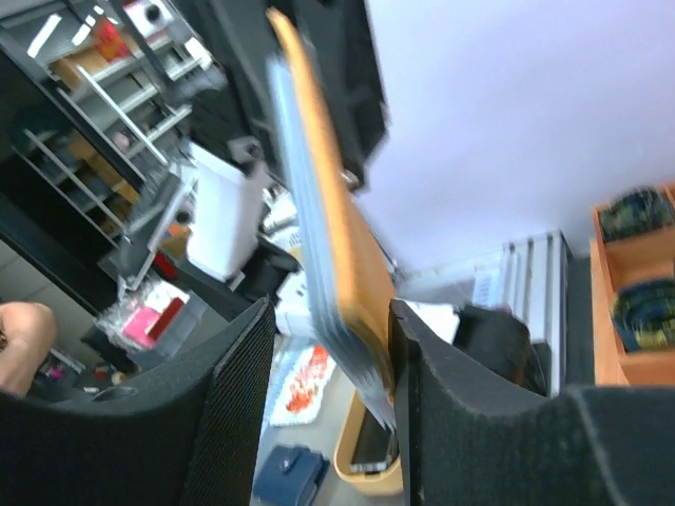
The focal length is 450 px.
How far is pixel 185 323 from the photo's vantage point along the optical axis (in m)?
3.660

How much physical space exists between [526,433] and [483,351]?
1.293ft

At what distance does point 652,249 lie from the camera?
51.3 cm

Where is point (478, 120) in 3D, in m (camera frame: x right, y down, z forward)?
(0.192, -0.180, 0.610)

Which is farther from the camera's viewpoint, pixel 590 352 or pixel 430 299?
pixel 430 299

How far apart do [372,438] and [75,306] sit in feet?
13.141

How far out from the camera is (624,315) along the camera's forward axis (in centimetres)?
45.0

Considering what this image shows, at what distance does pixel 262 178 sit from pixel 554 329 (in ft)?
1.336

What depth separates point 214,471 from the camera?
80mm

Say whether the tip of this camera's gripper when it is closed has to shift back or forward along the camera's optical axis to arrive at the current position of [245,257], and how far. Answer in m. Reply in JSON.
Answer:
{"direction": "forward", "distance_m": 0.340}

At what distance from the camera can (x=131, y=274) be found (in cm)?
56.2

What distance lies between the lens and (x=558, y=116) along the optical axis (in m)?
0.570

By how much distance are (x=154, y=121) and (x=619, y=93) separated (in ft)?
14.399

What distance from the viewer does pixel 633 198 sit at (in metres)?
0.540

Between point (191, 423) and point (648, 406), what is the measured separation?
0.195 feet

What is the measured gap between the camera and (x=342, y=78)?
0.166 meters

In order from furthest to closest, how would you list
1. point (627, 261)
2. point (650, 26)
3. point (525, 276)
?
1. point (525, 276)
2. point (627, 261)
3. point (650, 26)

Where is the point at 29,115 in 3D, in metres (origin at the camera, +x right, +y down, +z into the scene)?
(-2.663, -1.192, 3.958)

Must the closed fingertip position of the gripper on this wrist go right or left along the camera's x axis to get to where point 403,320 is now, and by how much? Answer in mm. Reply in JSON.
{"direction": "right", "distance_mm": 19}

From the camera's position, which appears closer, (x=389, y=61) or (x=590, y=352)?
(x=590, y=352)

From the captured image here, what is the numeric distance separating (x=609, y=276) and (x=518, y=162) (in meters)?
0.205

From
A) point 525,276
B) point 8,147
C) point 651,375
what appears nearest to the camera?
point 651,375

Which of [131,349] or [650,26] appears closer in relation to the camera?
[650,26]

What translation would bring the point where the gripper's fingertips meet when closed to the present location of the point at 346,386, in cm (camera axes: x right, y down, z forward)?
(1.6, 18.6, 55.0)

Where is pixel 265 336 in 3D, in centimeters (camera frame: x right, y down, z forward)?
(-2.0, 2.3, 12.5)

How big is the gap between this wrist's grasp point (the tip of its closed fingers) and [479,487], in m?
0.097

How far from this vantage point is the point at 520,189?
656 mm
